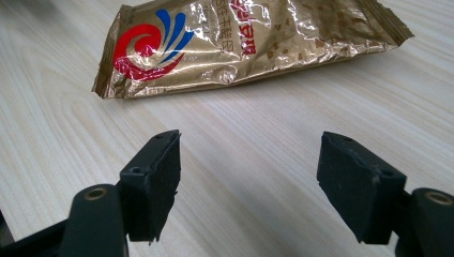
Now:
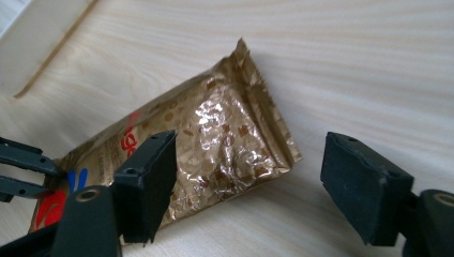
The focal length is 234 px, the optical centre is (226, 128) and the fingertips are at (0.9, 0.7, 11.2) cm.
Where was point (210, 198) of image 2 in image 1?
[320, 57]
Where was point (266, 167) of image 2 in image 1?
[378, 42]
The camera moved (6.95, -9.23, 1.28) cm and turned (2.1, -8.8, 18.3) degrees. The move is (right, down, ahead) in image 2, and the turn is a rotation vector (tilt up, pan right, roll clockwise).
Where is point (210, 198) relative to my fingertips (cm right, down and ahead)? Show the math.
In image 1: (320, 57)
Lens distortion: small
With the camera's turn undone = (320, 57) rotated by (-2.1, 8.8, -18.3) degrees = (334, 29)
Shift in y = 29 - 198 = -169 px
Pixels from centre = 29 - 128 = -99 px
Depth = (focal length * move down - pixels from centre * move ahead) / shift = (234 * (-9.23) - (-99) * 1.28) / (-169) = (-2159.82 - (-126.72)) / (-169) = -2033.1 / (-169) = 12.0 cm
Right of the camera = (x - centre x) * depth / focal length = (210 - 226) * 12.0 / 234 = -0.8 cm
Down from the camera = (y - centre y) * depth / focal length = (198 - 128) * 12.0 / 234 = 3.6 cm
From the fingertips = (right, down, depth) - fingertips = (-0.8, 3.6, 12.0) - (0.9, 0.7, 11.2) = (-1.7, 2.9, 0.8) cm
Between the fingers? no
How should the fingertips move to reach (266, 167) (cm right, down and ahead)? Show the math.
In image 1: (378, 42)
Lens distortion: small
With the camera's turn undone = (378, 42) rotated by (-2.1, 8.8, -18.3) degrees = (392, -10)
Shift in y = -10 - 167 = -177 px
Pixels from centre = -10 - 128 = -138 px
Depth = (focal length * move down - pixels from centre * move ahead) / shift = (234 * (-9.23) - (-138) * 1.28) / (-177) = (-2159.82 - (-176.64)) / (-177) = -1983.18 / (-177) = 11.2 cm
Right of the camera = (x - centre x) * depth / focal length = (266 - 226) * 11.2 / 234 = 1.9 cm
Down from the camera = (y - centre y) * depth / focal length = (167 - 128) * 11.2 / 234 = 1.9 cm
From the fingertips = (right, down, depth) - fingertips = (1.9, 1.9, 11.2) - (0.9, 0.7, 11.2) = (1.0, 1.2, 0.0) cm
Between the fingers? maybe
